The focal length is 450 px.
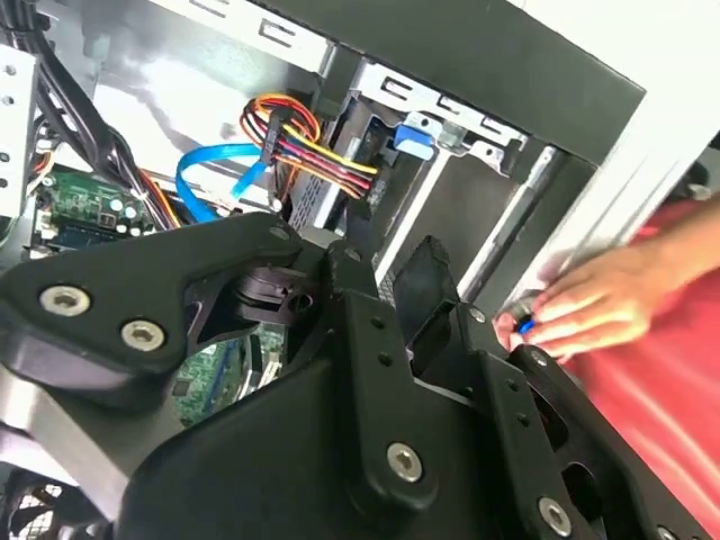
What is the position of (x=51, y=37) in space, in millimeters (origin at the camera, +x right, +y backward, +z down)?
(-154, -222, -116)

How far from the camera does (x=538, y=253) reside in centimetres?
22.3

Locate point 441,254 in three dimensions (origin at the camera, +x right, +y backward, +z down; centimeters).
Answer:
(2.8, -14.7, -0.4)

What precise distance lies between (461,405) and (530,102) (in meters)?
0.139

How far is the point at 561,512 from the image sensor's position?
0.217 feet

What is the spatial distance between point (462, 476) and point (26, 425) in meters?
0.069

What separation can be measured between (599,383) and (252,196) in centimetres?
60.7

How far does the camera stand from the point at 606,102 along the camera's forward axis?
0.613 feet

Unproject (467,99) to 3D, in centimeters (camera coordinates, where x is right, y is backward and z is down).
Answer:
(4.3, -17.3, -6.5)

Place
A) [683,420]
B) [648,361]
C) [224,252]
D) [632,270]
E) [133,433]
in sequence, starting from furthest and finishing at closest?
[648,361] → [683,420] → [632,270] → [224,252] → [133,433]

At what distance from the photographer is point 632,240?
50.5 centimetres

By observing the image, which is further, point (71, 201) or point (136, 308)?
point (71, 201)

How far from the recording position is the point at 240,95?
0.314 metres

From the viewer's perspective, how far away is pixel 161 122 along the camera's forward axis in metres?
0.311

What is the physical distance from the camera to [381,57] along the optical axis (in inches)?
6.20

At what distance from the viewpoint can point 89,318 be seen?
0.064 meters

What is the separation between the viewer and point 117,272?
0.245 ft

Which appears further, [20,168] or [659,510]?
[20,168]

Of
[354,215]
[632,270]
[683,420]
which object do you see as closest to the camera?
[354,215]

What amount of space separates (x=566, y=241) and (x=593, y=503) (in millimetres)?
423

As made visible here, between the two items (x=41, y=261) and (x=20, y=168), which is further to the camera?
(x=20, y=168)

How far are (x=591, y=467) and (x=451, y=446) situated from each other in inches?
1.39

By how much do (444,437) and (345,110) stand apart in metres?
0.187
